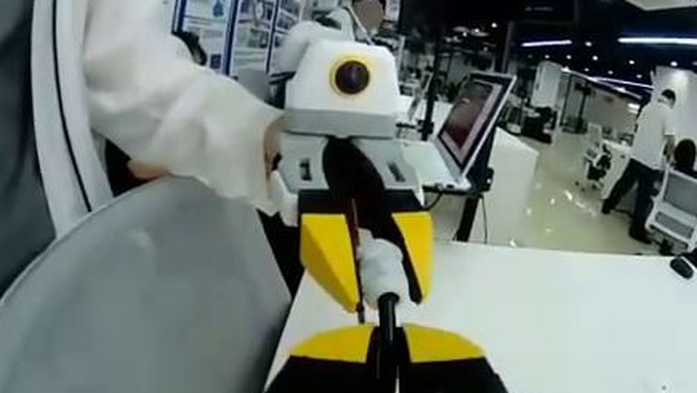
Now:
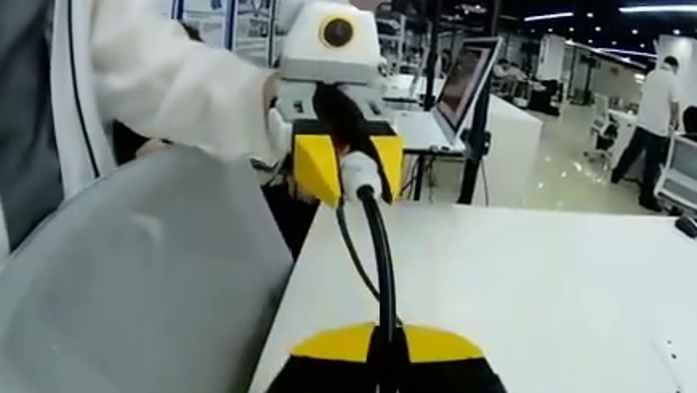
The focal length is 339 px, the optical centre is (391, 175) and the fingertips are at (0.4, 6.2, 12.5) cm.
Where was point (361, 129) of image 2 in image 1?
[381, 200]
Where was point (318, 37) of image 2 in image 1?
[328, 83]
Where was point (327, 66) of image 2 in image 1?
[339, 117]
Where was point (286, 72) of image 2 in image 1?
[291, 124]
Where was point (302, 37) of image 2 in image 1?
[310, 82]
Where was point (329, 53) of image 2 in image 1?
[341, 102]
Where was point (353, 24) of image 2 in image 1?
[369, 68]
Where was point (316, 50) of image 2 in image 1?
[326, 98]
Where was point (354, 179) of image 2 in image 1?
[376, 282]
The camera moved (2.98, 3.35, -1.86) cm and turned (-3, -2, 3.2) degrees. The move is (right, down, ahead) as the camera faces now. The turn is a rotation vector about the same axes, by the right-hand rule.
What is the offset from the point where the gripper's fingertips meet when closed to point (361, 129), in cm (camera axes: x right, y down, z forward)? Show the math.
Same point in image 1: (381, 200)
Lens distortion: small
Corrected for the turn = (381, 200) rotated by (3, 2, -3.2) degrees = (394, 182)
Shift in y = 182 - 129 = 53 px
Pixels from centre = 182 - 175 = 7 px
Depth = (focal length × move down - pixels from centre × move ahead) / shift = (339 × 3.35 - 7 × (-1.86)) / 53 = (1135.65 - (-13.02)) / 53 = 1148.67 / 53 = 21.7 cm
Right of the camera = (x - centre x) × depth / focal length = (361 - 391) × 21.7 / 339 = -1.9 cm
Down from the camera = (y - centre y) × depth / focal length = (129 - 175) × 21.7 / 339 = -2.9 cm
Offset = (right, down, depth) - fingertips = (-1.9, -2.9, 21.7) - (0.4, 6.2, 12.5) = (-2.3, -9.1, 9.2) cm
Between the fingers? no
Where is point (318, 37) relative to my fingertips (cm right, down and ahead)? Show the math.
Same point in image 1: (328, 83)
Lens distortion: too large to triangulate
Estimated depth ≈ 23.8 cm
Right of the camera ≈ -5.6 cm
Down from the camera ≈ -10.4 cm
Offset = (right, down, depth) - fingertips = (-5.6, -10.4, 23.8) - (0.4, 6.2, 12.5) = (-6.0, -16.6, 11.3) cm
Between the fingers? no
